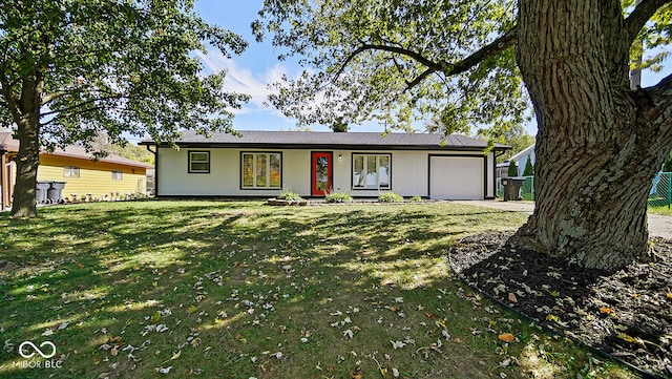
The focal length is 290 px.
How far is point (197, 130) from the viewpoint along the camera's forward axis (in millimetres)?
9031

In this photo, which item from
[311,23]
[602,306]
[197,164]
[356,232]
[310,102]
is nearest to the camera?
[602,306]

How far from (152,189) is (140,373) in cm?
2555

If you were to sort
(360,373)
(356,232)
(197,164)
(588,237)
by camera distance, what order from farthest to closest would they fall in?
1. (197,164)
2. (356,232)
3. (588,237)
4. (360,373)

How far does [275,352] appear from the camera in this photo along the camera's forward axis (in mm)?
2012

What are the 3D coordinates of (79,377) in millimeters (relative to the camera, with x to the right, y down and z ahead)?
(-1593, 1166, 1771)

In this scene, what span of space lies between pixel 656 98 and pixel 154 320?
501 cm

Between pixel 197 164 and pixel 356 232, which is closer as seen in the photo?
pixel 356 232

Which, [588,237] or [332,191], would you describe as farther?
[332,191]

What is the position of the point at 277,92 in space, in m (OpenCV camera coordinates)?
(-1.66, -2.76, 8.15)

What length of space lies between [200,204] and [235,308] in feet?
27.1

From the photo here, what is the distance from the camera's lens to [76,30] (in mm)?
5348

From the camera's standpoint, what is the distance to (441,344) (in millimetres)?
2088

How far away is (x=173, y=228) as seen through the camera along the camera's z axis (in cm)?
570

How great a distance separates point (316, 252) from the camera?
4188 mm

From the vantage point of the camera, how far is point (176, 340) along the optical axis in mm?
2129

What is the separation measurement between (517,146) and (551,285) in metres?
44.0

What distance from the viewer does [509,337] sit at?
7.03ft

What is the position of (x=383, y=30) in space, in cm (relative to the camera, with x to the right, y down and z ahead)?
(111, -368, 663)

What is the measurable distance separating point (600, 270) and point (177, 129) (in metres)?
10.1

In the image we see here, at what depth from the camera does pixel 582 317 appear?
2289 millimetres

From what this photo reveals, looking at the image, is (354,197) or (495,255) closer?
(495,255)

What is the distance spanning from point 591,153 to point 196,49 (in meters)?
8.33
